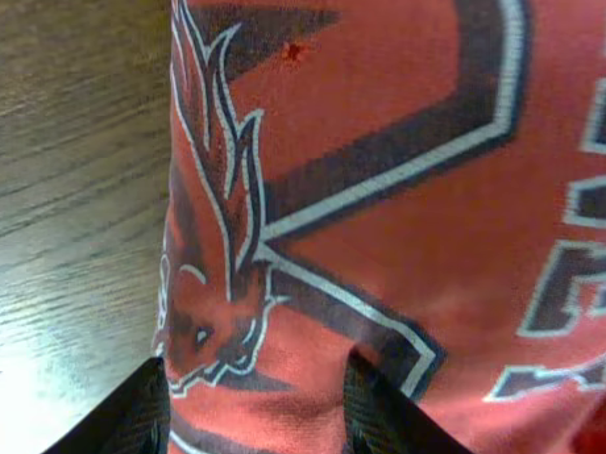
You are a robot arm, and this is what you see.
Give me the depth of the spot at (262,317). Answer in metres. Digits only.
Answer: 0.092
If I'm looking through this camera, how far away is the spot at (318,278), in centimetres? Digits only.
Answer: 8.8
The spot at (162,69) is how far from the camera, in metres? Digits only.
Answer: 0.108
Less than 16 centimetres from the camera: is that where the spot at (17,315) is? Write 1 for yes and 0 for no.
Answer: 1
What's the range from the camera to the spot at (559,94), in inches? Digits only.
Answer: 3.0
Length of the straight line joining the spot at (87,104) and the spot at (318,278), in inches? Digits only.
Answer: 2.9
